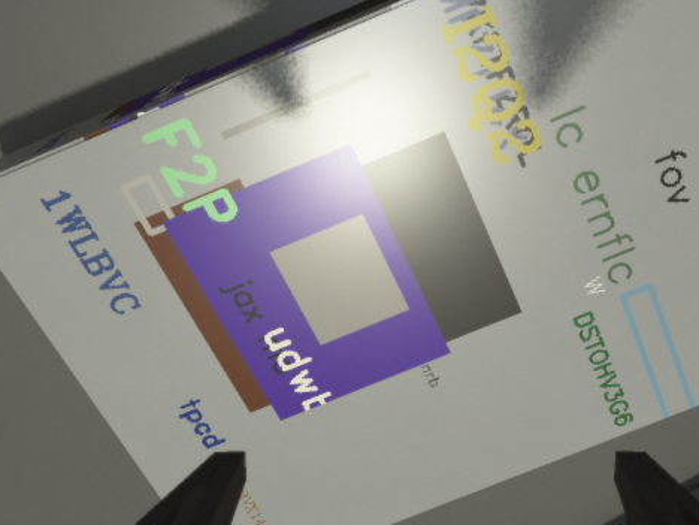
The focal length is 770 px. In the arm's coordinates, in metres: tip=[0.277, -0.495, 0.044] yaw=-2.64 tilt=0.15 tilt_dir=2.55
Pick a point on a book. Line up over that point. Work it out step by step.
Book: at (451, 217)
Where the gripper would land: (407, 210)
Gap right in the picture ≈ 0.012 m
Gap up in the picture ≈ -0.002 m
Picture right, in the arm's axes = (cos(yaw), sin(yaw)) = (cos(-2.64), sin(-2.64)) = (-0.877, -0.481)
Picture up, in the arm's axes = (-sin(yaw), cos(yaw)) = (0.481, -0.877)
Move = gap right · picture right + gap up · picture up = 0.012 · (-0.877, -0.481) + (-0.002) · (0.481, -0.877) = (-0.011, -0.004) m
Goal = tip + move = (0.277, -0.495) + (-0.011, -0.004) = (0.266, -0.499) m
Distance to move = √((-0.011)² + (-0.004)²) = 0.012 m
Already lined up (within 0.02 m)? 0.012 < 0.02, so yes
